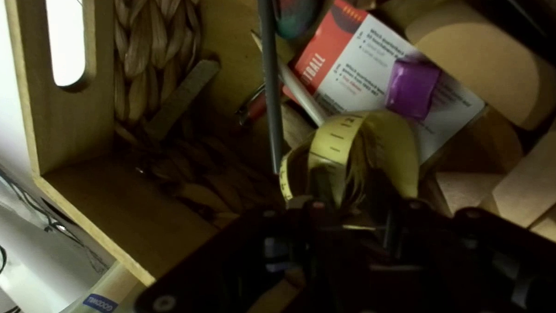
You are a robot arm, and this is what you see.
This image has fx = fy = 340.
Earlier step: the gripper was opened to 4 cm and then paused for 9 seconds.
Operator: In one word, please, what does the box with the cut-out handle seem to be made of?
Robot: Wood
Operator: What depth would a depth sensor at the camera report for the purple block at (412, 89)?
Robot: Approx. 6.3 in
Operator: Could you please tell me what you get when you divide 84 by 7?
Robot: Dividing 84 by 7 gives 12.
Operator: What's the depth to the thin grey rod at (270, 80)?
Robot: Approx. 7.4 in
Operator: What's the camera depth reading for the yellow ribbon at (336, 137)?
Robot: Approx. 5.9 in
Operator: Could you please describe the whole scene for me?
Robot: The view looks down into a dim, cluttered wooden box holding a coiled yellow measuring tape, a printed card, a purple item and several wooden pieces. Braided brown material lies towards the left, and a dark gripper reaches in from the bottom. A pale surface with some thin cables can be seen outside the box on the left.
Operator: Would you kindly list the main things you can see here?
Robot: I can see a wooden box, a yellow measuring tape, a red-and-white card, a purple object, a thin grey rod, wooden pieces, braided brown material and a dark gripper.
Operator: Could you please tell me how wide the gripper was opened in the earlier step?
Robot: It was opened to 4 cm.
